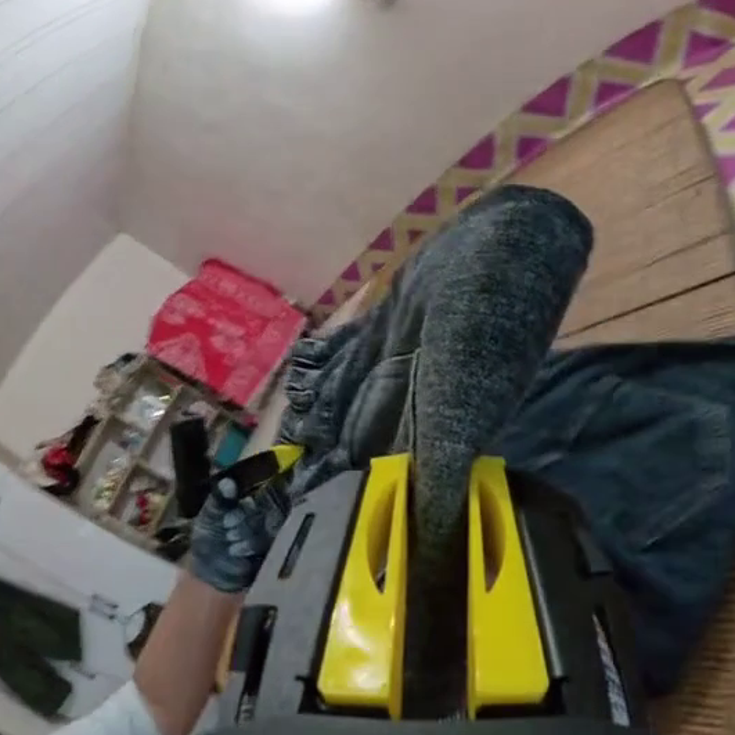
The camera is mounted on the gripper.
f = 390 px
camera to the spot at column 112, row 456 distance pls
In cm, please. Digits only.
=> 296.1
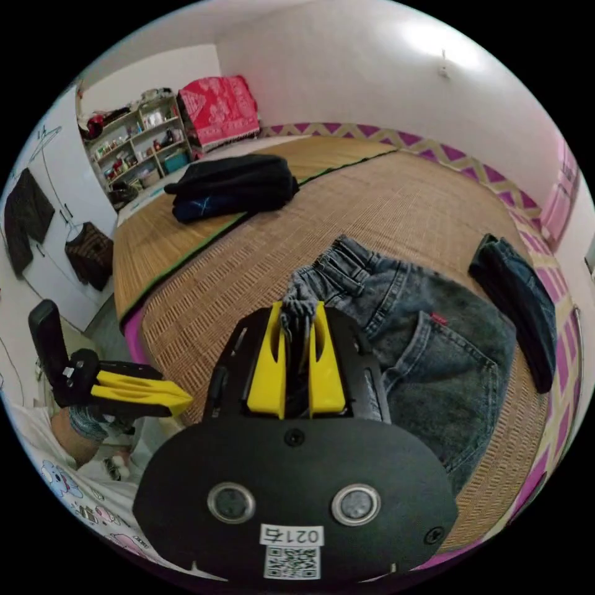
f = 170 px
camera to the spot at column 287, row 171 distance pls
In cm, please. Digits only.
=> 43.7
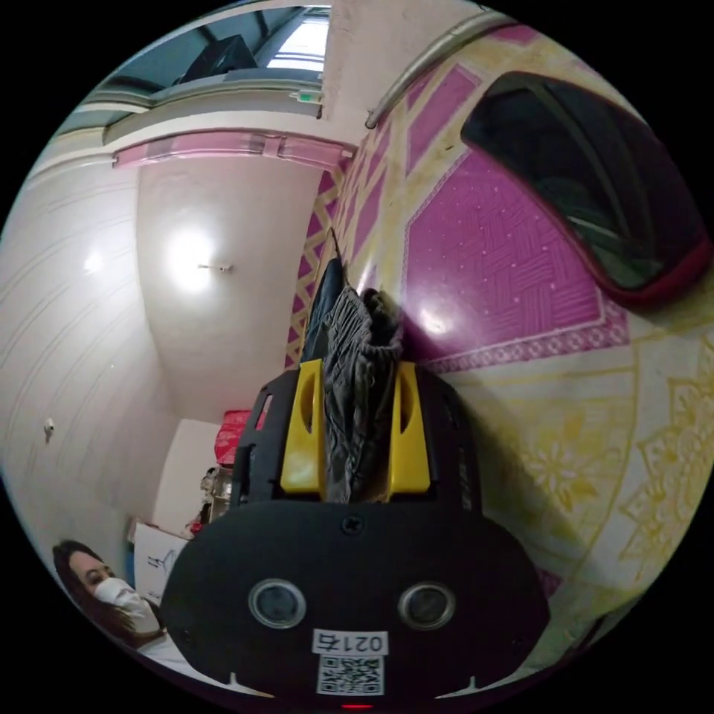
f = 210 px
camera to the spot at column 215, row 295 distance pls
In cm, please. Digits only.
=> 197.8
